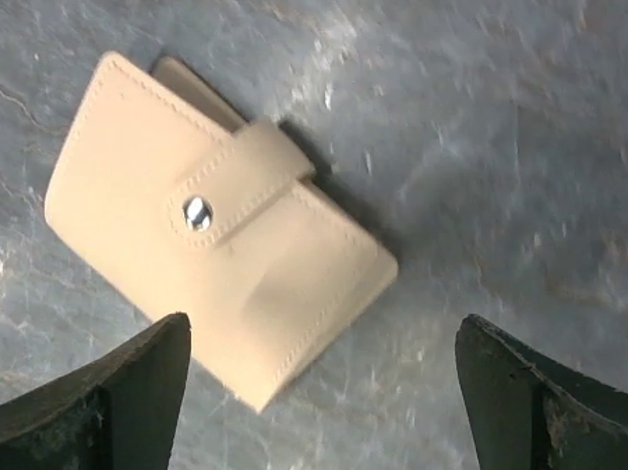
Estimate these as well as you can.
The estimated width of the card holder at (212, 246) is 11 cm.
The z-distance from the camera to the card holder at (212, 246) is 17 cm.
